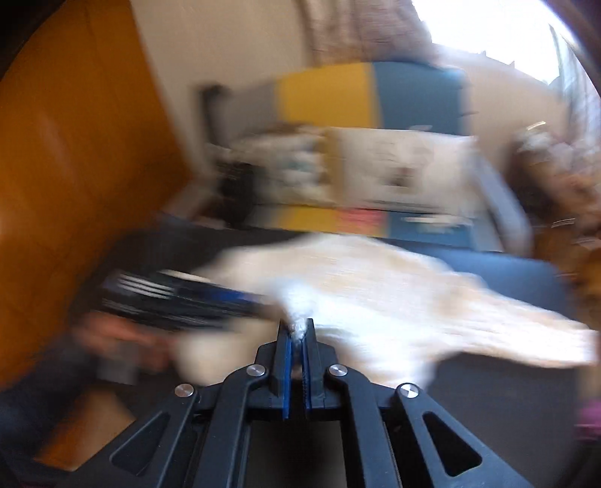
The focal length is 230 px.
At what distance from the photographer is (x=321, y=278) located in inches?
16.13

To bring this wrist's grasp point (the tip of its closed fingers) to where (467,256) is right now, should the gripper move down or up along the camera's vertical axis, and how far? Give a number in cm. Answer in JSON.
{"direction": "up", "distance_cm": 5.2}

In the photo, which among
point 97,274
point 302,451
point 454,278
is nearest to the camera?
point 302,451

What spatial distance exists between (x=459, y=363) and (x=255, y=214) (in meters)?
0.837

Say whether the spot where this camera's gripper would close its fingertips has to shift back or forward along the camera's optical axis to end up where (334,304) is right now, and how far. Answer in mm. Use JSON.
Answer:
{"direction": "forward", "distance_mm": 243}

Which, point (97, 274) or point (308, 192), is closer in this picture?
point (97, 274)

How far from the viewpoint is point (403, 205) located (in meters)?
0.745

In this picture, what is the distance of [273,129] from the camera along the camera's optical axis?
30.62 inches

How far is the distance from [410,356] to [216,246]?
1.502ft

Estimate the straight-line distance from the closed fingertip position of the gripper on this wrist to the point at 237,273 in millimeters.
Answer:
335

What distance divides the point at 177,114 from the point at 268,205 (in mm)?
935

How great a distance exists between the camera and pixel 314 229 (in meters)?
0.796

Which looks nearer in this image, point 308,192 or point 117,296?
point 117,296

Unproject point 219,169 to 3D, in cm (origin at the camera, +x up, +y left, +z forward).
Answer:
(36.8, 29.8, 83.0)

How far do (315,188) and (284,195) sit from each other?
4.97 inches

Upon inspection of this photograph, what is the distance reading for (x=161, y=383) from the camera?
31.7cm

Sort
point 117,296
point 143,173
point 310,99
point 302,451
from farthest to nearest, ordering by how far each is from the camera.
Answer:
point 143,173 → point 310,99 → point 302,451 → point 117,296

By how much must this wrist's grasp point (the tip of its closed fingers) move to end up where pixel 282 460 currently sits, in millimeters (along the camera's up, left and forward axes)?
(-224, 18, 96)

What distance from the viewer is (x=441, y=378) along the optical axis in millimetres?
267

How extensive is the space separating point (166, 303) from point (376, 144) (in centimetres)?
77.6

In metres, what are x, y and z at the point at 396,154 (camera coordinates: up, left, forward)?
(0.368, -0.343, 0.670)

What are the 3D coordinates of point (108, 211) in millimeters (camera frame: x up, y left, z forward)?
(277, 999, 931)

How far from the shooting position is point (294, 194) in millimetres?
878

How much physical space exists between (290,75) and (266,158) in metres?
0.384

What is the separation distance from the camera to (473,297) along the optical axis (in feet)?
1.084

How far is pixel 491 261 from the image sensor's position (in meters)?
0.381
